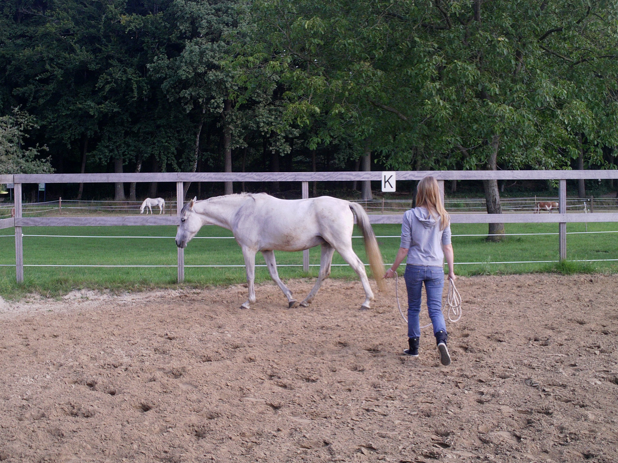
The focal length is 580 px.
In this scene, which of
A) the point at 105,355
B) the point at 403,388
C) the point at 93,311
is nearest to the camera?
the point at 403,388

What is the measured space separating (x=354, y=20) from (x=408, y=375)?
418 inches

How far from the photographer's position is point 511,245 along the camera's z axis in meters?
13.0

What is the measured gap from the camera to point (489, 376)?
4175 mm

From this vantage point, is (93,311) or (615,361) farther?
(93,311)

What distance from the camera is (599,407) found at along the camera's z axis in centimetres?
348

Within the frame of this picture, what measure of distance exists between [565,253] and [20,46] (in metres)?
31.2

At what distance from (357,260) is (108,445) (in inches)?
153

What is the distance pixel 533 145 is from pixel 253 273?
879cm

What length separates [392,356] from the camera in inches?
188

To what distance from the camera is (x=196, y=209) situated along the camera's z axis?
713cm

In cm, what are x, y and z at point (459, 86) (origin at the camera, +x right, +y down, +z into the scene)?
(321, -312, 1244)

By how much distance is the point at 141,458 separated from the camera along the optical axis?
291 cm

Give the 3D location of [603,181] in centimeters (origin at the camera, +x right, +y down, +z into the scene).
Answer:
(1909, -330, 3834)

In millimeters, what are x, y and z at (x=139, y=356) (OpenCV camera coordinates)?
(-1383, 1019, 4715)

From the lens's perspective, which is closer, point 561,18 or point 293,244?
point 293,244

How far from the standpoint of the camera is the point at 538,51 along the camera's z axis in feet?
41.5

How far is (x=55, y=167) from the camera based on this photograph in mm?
33307

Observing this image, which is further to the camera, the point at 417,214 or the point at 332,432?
the point at 417,214

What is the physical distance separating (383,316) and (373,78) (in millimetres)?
8228

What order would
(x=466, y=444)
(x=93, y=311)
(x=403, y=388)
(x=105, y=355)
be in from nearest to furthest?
(x=466, y=444)
(x=403, y=388)
(x=105, y=355)
(x=93, y=311)

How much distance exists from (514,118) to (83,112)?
24.9 meters

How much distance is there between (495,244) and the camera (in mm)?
13531
